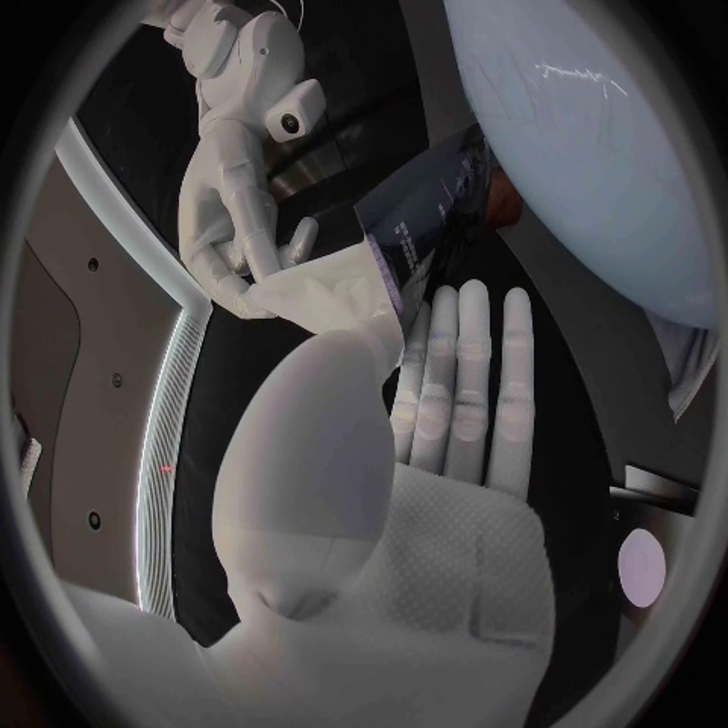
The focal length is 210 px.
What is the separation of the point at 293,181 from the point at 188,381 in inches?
46.67

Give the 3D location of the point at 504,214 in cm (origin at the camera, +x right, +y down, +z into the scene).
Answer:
(20.6, -17.9, 23.5)

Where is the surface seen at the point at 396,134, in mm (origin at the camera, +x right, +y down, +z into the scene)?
(149, -897, 755)

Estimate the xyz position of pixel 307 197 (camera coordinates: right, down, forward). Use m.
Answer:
(-0.323, -0.735, 0.966)

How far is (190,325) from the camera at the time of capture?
1103mm

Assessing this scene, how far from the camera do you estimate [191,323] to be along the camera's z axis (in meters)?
1.118

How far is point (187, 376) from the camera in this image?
1.055m

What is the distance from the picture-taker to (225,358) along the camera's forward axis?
1.035 meters

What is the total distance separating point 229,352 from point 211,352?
0.230m

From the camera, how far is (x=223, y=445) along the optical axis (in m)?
0.836

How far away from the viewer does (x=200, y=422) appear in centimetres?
94.7

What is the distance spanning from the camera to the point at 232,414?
87.5 cm

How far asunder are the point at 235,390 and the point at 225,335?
38.2 centimetres

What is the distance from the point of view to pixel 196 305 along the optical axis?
45.37 inches

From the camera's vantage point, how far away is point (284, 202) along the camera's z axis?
964 millimetres

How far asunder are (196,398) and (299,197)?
1146 millimetres
